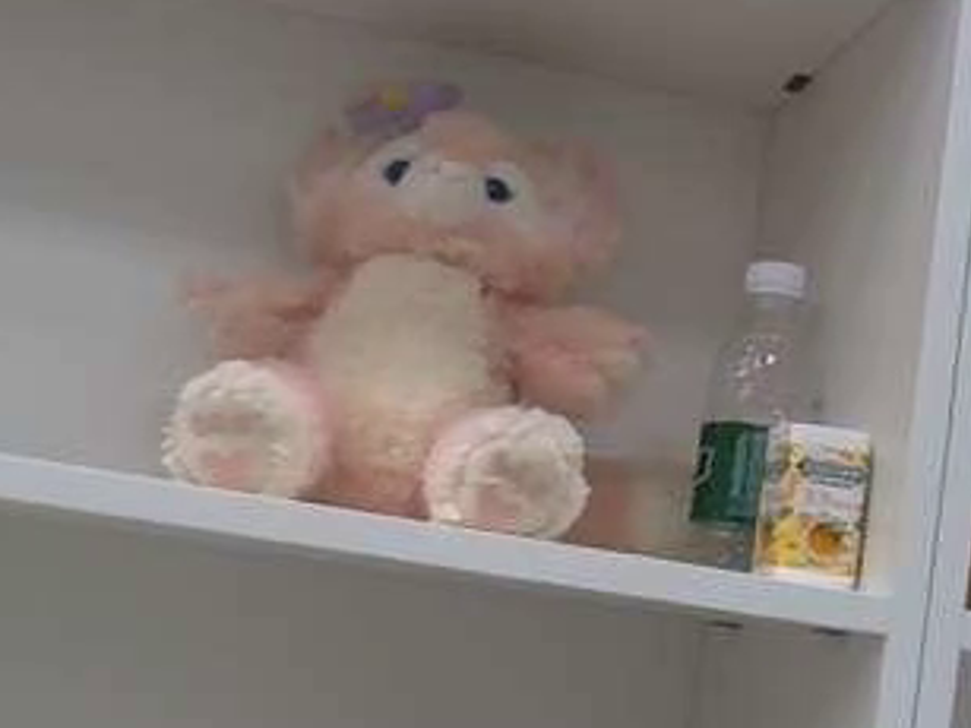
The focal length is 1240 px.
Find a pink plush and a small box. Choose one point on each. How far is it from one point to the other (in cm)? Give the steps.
Pink plush: pixel (409, 381), depth ≈ 63.1 cm
Small box: pixel (811, 508), depth ≈ 59.9 cm
Gap across the image ≈ 20.6 cm
Depth gap = 63.1 - 59.9 = 3.2 cm
Distance = √(gap across the image² + depth gap²) = √(20.6² + 3.2²) = 20.8 cm
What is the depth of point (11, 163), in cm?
74.4
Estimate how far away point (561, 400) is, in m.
0.664
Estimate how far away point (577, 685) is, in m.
0.789
